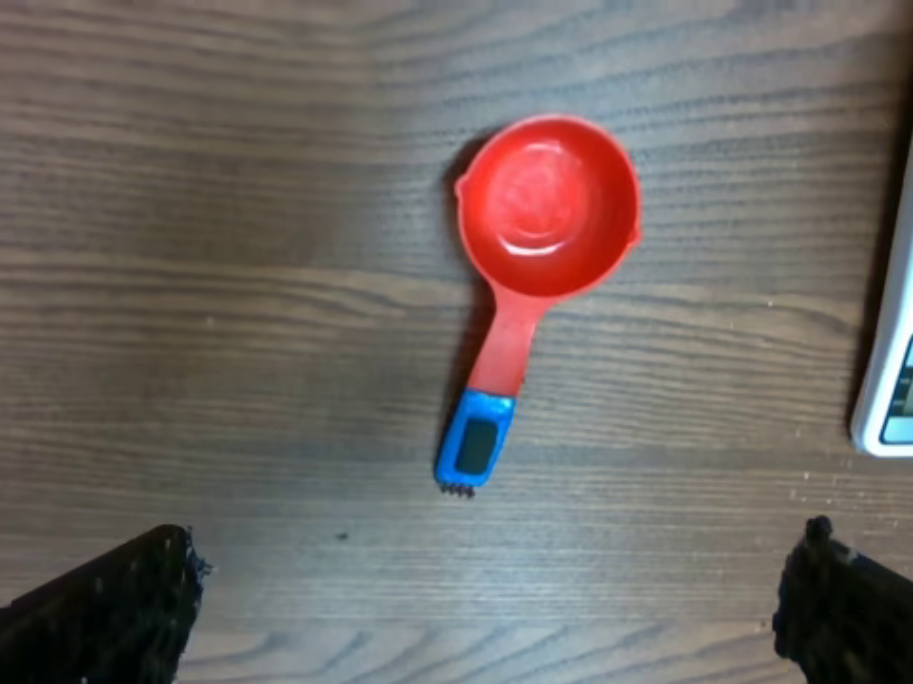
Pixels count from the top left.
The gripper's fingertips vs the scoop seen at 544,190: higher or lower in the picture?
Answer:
lower
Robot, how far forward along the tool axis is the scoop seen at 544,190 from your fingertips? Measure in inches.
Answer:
about 6.5 in
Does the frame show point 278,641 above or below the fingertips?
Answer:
below
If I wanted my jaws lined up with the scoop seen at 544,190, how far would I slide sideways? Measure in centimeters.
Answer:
right: 1.7 cm
